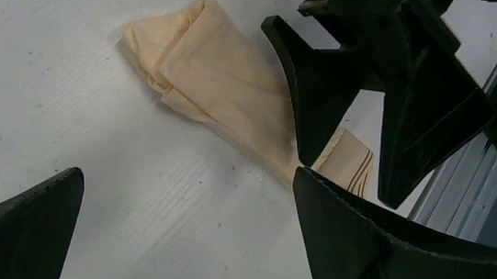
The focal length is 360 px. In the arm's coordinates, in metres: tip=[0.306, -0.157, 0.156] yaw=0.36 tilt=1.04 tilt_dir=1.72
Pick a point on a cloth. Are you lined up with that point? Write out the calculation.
Cloth: pixel (191, 55)
Spot straight below the gripper: (133, 173)
Offset right in the picture ≈ 0.046 m
Offset up in the picture ≈ 0.102 m
Picture right, in the arm's axes = (cos(yaw), sin(yaw)) = (cos(0.36), sin(0.36)) = (0.936, 0.352)
Picture up, in the arm's axes = (-sin(yaw), cos(yaw)) = (-0.352, 0.936)
Move = offset right · picture right + offset up · picture up = 0.046 · (0.936, 0.352) + 0.102 · (-0.352, 0.936) = (0.007, 0.112) m
New position = tip + move = (0.306, -0.157) + (0.007, 0.112) = (0.313, -0.045) m
Distance to move = √(0.007² + 0.112²) = 0.112 m
Lined up (within 0.02 m)? 0.112 ≥ 0.02, so no
